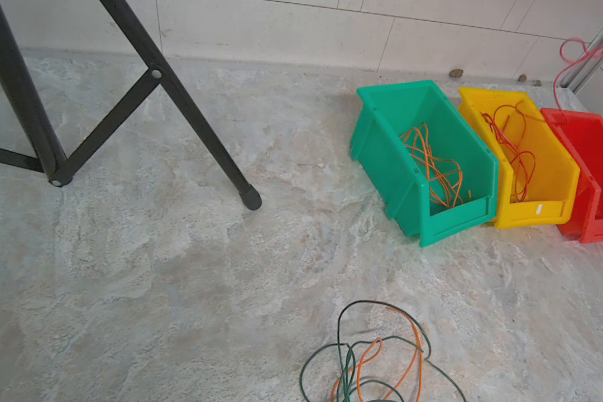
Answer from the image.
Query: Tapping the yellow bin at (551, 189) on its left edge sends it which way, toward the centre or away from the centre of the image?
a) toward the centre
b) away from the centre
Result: b
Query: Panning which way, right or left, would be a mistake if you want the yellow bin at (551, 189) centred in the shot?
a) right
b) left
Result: b
